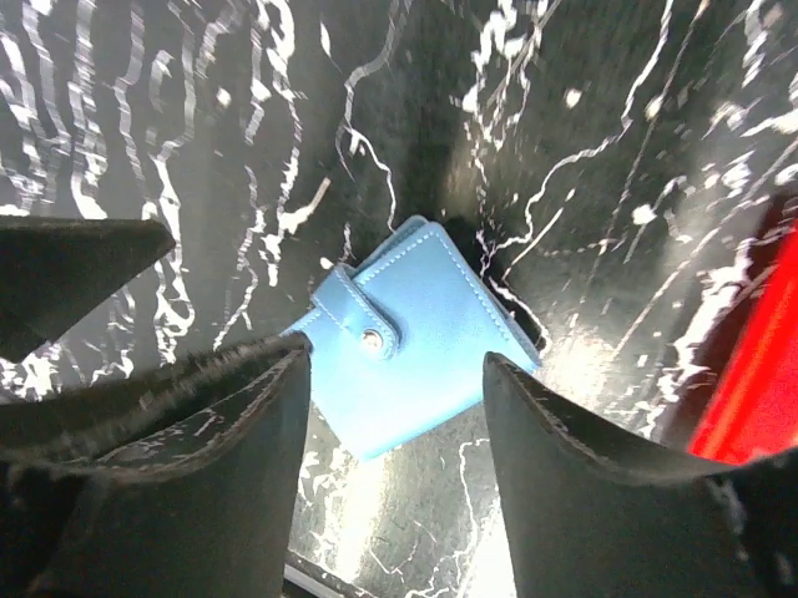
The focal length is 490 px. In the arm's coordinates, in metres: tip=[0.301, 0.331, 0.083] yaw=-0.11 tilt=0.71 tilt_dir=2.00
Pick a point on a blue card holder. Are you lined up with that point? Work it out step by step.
Blue card holder: pixel (403, 327)
Going straight down, the gripper lands at: (453, 318)
Gap right in the picture ≈ -0.021 m
Gap up in the picture ≈ -0.006 m
Picture right, in the arm's axes = (cos(yaw), sin(yaw)) = (cos(-0.11), sin(-0.11)) = (0.994, -0.110)
Picture up, in the arm's axes = (-sin(yaw), cos(yaw)) = (0.110, 0.994)
Move = gap right × picture right + gap up × picture up = -0.021 × (0.994, -0.110) + (-0.006) × (0.110, 0.994) = (-0.022, -0.004) m
New position = tip + move = (0.301, 0.331) + (-0.022, -0.004) = (0.279, 0.327) m
Length of the move = √((-0.022)² + (-0.004)²) = 0.022 m
Lined up (within 0.02 m)? 0.022 ≥ 0.02, so no
